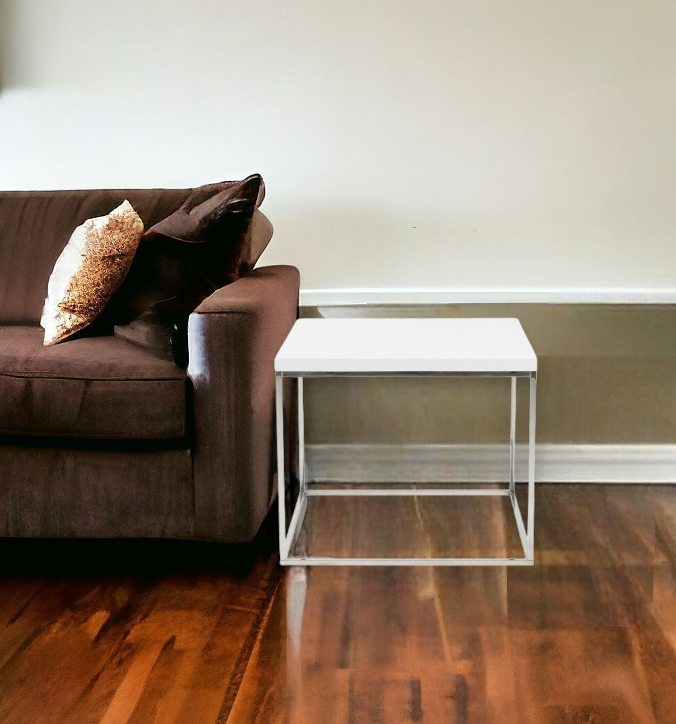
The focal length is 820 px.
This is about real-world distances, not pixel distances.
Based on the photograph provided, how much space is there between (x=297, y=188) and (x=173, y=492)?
42.0 inches

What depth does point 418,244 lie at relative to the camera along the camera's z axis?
2480mm

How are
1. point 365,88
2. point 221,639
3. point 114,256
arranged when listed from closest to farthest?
1. point 221,639
2. point 114,256
3. point 365,88

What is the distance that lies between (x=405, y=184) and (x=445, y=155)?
0.48 feet

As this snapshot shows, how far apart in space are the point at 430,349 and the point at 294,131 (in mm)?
937

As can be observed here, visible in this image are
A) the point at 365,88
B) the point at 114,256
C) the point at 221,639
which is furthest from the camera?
the point at 365,88

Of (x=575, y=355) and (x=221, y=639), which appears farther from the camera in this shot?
(x=575, y=355)

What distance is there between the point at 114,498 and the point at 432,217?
124cm

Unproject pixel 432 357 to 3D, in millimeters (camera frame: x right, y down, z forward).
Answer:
(209, -9, 1810)

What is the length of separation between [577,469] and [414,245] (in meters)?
0.85

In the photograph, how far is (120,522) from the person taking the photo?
1.86m

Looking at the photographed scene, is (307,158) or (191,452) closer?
(191,452)

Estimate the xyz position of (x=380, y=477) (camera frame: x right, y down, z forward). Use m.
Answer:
(0.13, 0.36, 2.58)

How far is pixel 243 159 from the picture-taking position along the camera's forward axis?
2.48m

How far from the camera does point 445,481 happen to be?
2.55 meters

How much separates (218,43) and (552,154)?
1037 millimetres

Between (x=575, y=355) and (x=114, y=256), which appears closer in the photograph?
(x=114, y=256)

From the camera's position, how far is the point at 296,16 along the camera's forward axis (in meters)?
2.39

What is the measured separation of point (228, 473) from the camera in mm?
1820

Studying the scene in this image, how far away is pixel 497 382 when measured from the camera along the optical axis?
8.28 feet

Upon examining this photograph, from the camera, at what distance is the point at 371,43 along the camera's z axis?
7.84 ft

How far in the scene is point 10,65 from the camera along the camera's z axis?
2.50 m

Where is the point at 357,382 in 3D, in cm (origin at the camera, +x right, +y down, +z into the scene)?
(6, 6, 256)
